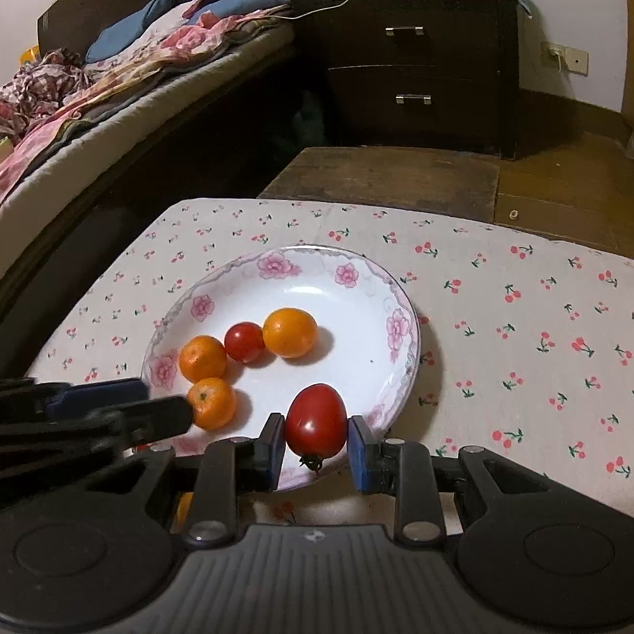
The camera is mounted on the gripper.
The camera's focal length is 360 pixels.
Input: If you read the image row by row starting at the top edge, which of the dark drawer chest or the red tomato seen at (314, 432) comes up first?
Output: The dark drawer chest
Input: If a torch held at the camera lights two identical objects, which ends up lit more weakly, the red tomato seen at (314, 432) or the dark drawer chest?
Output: The dark drawer chest
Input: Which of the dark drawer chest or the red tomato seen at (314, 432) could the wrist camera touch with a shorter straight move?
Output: The red tomato
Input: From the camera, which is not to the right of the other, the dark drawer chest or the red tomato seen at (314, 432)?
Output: The red tomato
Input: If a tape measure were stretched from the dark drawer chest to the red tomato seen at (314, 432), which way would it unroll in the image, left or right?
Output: Left
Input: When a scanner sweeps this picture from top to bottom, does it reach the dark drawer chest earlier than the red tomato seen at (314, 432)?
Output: Yes
